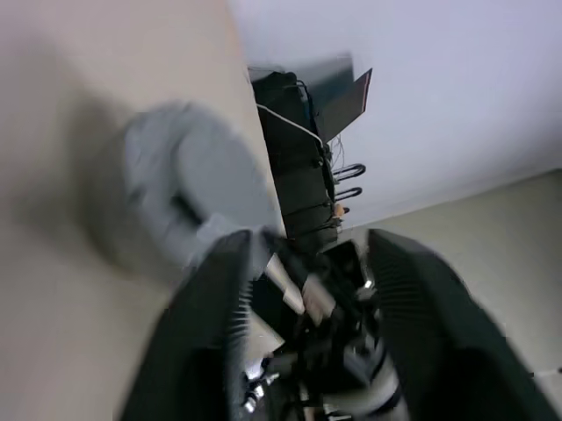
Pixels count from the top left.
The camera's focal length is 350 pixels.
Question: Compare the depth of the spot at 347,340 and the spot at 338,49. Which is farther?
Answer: spot at 338,49

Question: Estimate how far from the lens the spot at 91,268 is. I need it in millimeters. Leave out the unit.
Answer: 157

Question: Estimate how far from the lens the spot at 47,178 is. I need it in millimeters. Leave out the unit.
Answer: 144

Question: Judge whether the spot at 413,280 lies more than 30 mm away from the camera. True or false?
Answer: True.

